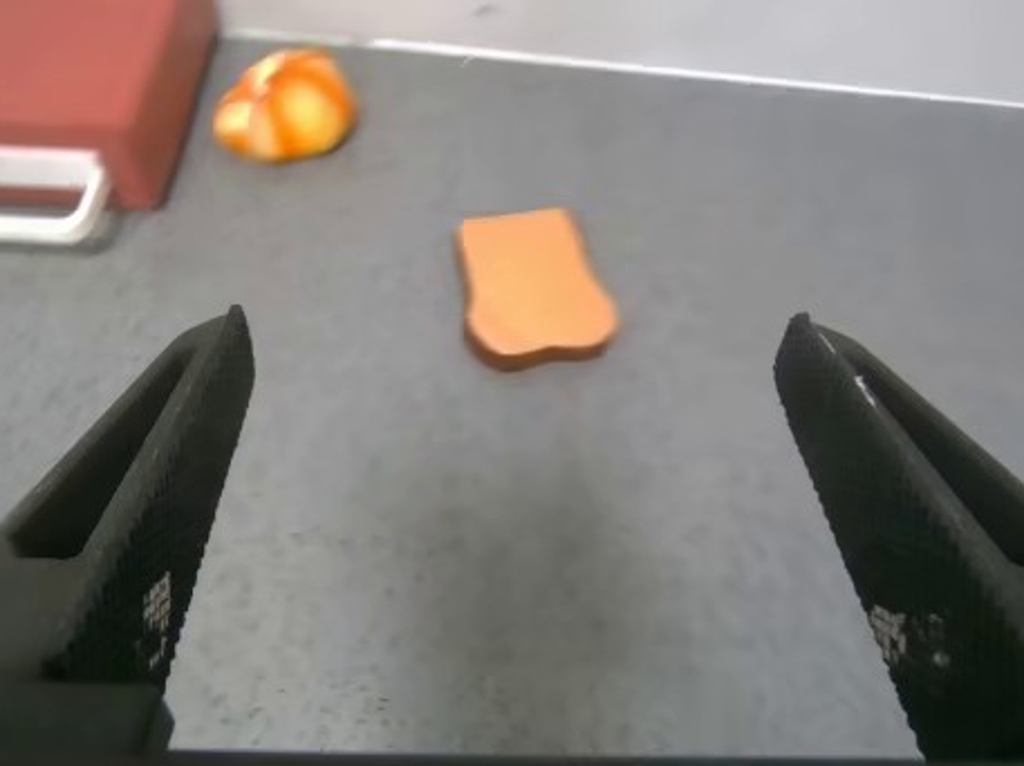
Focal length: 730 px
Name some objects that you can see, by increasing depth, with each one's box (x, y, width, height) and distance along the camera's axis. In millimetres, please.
orange toy bread slice: [457, 208, 161, 162]; 466 mm
orange toy croissant: [213, 49, 143, 112]; 518 mm

